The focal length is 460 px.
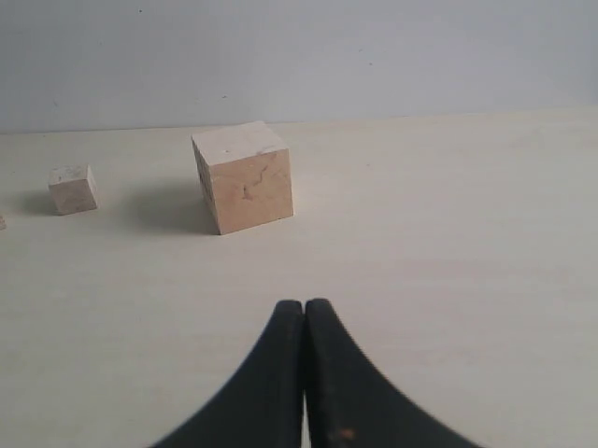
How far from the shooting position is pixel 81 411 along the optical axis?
1.026 ft

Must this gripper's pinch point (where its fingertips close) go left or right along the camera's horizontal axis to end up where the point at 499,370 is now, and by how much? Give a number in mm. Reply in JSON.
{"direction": "right", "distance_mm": 139}

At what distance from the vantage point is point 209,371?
0.333 meters

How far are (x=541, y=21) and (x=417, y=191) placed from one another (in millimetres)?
314

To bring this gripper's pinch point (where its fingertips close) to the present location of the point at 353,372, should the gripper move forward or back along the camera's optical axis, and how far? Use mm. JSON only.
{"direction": "back", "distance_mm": 38}

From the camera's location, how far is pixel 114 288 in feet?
1.350

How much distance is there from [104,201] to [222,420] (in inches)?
20.37

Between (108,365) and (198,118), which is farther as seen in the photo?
(198,118)

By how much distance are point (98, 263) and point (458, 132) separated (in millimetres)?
484

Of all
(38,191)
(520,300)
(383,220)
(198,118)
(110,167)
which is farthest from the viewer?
(198,118)

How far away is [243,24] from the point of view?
0.628 metres

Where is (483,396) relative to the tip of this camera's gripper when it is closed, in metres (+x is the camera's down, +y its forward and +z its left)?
(0.092, 0.188, -0.122)

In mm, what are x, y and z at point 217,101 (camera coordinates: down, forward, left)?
(-157, 689, 120)

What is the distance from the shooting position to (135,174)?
0.590 metres

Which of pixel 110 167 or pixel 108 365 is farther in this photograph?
pixel 110 167

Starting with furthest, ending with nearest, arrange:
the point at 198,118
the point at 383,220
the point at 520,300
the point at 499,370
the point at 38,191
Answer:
the point at 198,118 → the point at 38,191 → the point at 383,220 → the point at 520,300 → the point at 499,370

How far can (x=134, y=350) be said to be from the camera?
352mm

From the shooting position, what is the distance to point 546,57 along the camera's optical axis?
0.644m

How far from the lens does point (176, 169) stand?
1.945 ft

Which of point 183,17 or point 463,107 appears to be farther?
point 463,107

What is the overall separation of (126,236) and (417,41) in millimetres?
455

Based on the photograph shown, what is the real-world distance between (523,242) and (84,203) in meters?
0.460

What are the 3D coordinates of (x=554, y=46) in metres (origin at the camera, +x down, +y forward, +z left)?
(-0.219, 0.635, -0.351)

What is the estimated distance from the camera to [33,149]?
666mm

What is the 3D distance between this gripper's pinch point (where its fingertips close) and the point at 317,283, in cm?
28.5

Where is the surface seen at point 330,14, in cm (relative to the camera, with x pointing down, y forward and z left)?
(-25.6, 61.8, -4.4)

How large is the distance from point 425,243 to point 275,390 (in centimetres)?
38.8
